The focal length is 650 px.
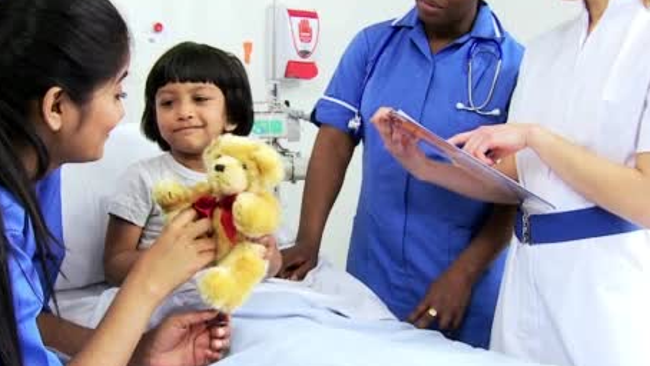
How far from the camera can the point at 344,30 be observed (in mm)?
2874

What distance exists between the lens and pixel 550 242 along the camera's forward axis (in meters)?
1.15

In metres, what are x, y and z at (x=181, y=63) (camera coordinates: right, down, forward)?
(-0.33, -0.27, 1.46)

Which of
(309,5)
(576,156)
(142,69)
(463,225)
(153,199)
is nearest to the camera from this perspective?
(576,156)

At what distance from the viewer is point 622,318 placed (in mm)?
1059

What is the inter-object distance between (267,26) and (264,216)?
5.41 ft

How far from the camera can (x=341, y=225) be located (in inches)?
118

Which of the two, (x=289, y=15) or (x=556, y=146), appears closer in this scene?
(x=556, y=146)

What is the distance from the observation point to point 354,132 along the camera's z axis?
5.25 ft

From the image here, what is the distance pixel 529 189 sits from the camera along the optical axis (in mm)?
1226

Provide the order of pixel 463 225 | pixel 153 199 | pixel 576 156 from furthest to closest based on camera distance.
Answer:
pixel 463 225
pixel 153 199
pixel 576 156

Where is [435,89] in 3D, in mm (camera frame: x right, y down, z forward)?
(253, -214, 1491)

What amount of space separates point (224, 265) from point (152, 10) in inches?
58.7

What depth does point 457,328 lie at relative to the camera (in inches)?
56.8

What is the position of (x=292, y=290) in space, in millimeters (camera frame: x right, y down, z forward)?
(-62, 208, 1265)

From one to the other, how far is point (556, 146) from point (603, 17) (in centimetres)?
28

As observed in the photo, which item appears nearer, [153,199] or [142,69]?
[153,199]

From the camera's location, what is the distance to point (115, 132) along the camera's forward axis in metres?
1.73

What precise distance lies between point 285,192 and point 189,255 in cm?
180

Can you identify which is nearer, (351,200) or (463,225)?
(463,225)

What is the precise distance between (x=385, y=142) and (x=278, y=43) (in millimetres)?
1292

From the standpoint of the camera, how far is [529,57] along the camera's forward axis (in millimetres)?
1309

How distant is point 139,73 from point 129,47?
1345 millimetres
